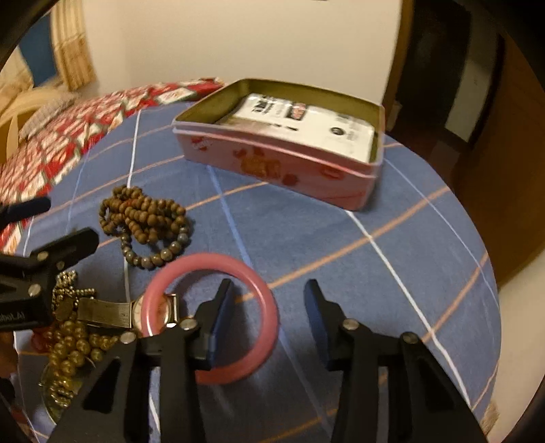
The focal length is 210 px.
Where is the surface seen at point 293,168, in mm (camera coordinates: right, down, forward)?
(21, -49, 155)

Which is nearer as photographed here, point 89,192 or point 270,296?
point 270,296

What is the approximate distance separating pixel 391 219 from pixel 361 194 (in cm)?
4.0

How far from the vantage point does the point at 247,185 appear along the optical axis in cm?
17.9

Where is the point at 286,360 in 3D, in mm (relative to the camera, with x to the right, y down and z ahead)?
(11, 70, 99)

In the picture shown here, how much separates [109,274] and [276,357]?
13.5 cm

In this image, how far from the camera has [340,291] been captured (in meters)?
0.123

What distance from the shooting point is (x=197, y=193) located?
0.572ft

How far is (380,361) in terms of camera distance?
0.061m

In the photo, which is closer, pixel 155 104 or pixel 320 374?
pixel 320 374

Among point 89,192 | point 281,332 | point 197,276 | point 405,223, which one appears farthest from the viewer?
point 89,192

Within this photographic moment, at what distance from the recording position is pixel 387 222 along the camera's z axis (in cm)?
15.3

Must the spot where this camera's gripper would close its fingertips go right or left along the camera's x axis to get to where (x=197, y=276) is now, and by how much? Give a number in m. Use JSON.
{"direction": "left", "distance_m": 0.046}

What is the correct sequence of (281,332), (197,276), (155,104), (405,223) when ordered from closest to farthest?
(281,332) < (197,276) < (405,223) < (155,104)

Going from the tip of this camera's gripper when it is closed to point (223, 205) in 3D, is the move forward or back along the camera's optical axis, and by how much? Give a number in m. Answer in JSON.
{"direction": "forward", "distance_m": 0.036}

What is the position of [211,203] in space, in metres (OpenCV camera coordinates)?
(-0.045, -0.024, 0.167)

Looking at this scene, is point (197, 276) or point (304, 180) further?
point (304, 180)

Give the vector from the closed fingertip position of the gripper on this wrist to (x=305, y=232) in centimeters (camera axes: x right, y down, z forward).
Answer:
(2.7, -3.6, 2.1)

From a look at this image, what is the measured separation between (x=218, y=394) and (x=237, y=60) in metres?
1.573

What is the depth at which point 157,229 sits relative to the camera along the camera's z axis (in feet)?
0.434

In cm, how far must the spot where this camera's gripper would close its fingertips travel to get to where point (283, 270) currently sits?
1.6

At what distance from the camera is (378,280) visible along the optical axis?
12.5cm

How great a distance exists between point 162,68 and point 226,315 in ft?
6.689

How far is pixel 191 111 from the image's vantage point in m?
0.192

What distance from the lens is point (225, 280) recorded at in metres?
0.114
